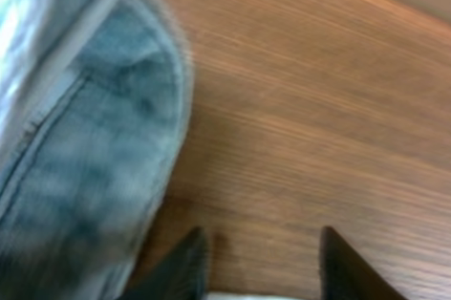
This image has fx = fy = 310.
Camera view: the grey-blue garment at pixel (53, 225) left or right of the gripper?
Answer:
Left.
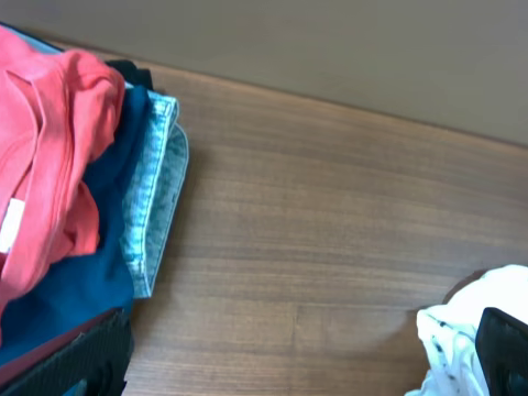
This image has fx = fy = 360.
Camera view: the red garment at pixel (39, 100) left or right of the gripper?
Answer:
Left.
